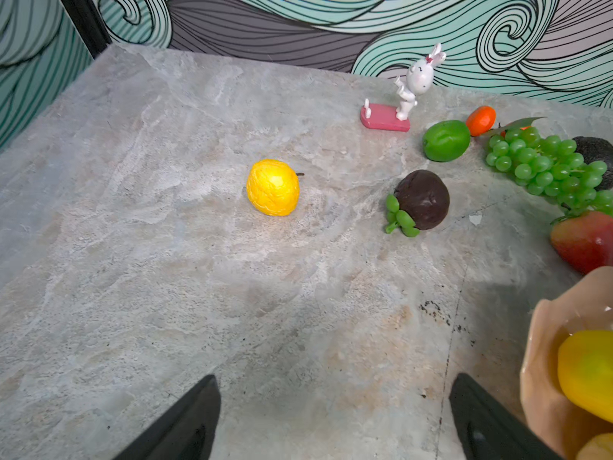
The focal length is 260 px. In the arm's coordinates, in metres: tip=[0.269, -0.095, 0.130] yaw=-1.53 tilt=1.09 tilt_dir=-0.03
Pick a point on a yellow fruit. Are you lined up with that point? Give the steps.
Yellow fruit: pixel (272, 184)
Where the gripper would land, going straight down: (312, 410)
Offset right in the image: about -0.047 m
Offset up in the image: about 0.171 m
Image right, in the arm's axes = (cos(yaw), sin(yaw)) = (cos(-1.53), sin(-1.53)) = (0.041, -0.999)
Image up, in the arm's axes = (-sin(yaw), cos(yaw)) = (0.999, 0.041)
Move = offset right * image right + offset up * image up = -0.047 * (0.041, -0.999) + 0.171 * (0.999, 0.041) = (0.169, 0.054) m
Target = tip + move = (0.269, -0.095) + (0.169, 0.054) = (0.438, -0.041) m
Length of the move = sqrt(0.169^2 + 0.054^2) = 0.177 m
Lined up (within 0.02 m)? 0.177 >= 0.02, so no
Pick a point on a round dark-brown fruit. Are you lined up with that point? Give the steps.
Round dark-brown fruit: pixel (421, 192)
Where the gripper would land, going straight down: (312, 410)
Offset right in the image: about 0.100 m
Offset up in the image: about 0.170 m
Image right, in the arm's axes = (cos(yaw), sin(yaw)) = (cos(-1.53), sin(-1.53)) = (0.041, -0.999)
Image up, in the arm's axes = (-sin(yaw), cos(yaw)) = (0.999, 0.041)
Move = offset right * image right + offset up * image up = 0.100 * (0.041, -0.999) + 0.170 * (0.999, 0.041) = (0.174, -0.093) m
Target = tip + move = (0.269, -0.095) + (0.174, -0.093) = (0.443, -0.188) m
Length of the move = sqrt(0.174^2 + (-0.093)^2) = 0.197 m
Lined up (within 0.02 m)? 0.197 >= 0.02, so no
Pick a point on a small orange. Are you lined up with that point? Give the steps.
Small orange: pixel (479, 122)
Where the gripper would land, going straight down: (312, 410)
Offset right in the image: about 0.240 m
Offset up in the image: about 0.345 m
Image right, in the arm's axes = (cos(yaw), sin(yaw)) = (cos(-1.53), sin(-1.53)) = (0.041, -0.999)
Image up, in the arm's axes = (-sin(yaw), cos(yaw)) = (0.999, 0.041)
Move = offset right * image right + offset up * image up = 0.240 * (0.041, -0.999) + 0.345 * (0.999, 0.041) = (0.354, -0.226) m
Target = tip + move = (0.269, -0.095) + (0.354, -0.226) = (0.623, -0.321) m
Length of the move = sqrt(0.354^2 + (-0.226)^2) = 0.420 m
Lined up (within 0.02 m)? 0.420 >= 0.02, so no
